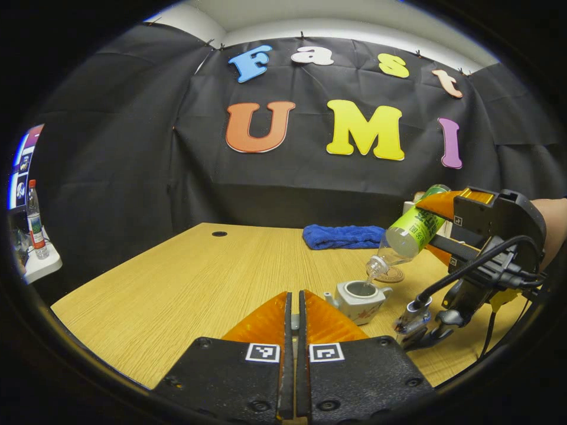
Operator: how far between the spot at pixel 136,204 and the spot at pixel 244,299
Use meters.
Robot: Roughly 0.64 meters in a straight line.
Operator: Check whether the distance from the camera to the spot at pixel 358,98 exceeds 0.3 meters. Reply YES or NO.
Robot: YES
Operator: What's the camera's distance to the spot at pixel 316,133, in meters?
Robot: Roughly 0.69 meters.
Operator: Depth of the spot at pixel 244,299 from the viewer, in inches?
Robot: It's about 11 inches away.
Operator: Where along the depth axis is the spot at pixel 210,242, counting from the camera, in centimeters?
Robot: About 52 centimeters from the camera.
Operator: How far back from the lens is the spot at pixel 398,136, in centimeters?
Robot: The depth is 63 centimeters.
